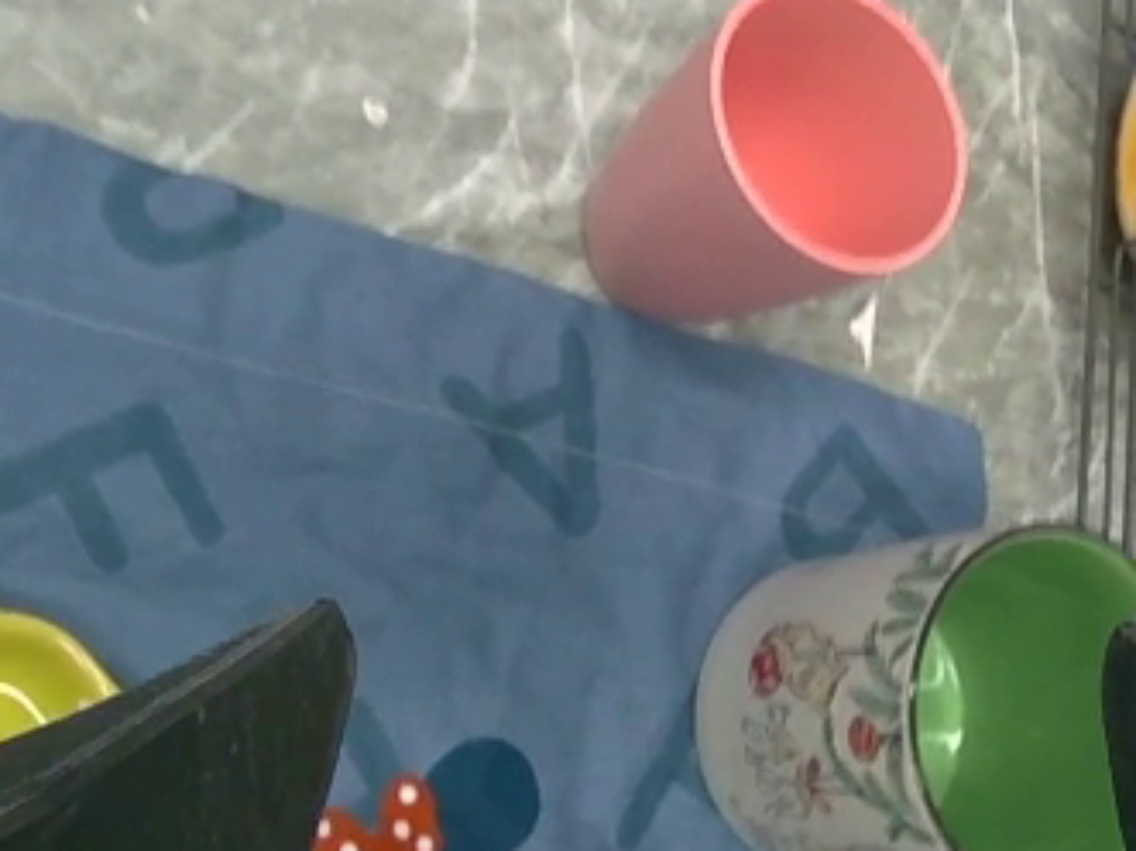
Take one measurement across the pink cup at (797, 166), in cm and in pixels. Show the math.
Real size ≈ 11.0 cm
Opposite edges: (662, 317), (917, 34)
Size in pixels = √((917 − 662)² + (317 − 34)²) = 381 px
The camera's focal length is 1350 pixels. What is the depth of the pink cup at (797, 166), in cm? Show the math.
Distance from the camera = focal length × real size ÷ size in pixels = 1350 × 11.0 ÷ 381 = 39.0 cm
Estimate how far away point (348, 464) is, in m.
0.360
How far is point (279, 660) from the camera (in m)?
0.130
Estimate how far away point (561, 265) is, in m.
0.410
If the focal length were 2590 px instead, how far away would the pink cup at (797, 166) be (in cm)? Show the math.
Distance from the camera = focal length × real size ÷ size in pixels = 2590 × 11.0 ÷ 381 = 74.8 cm
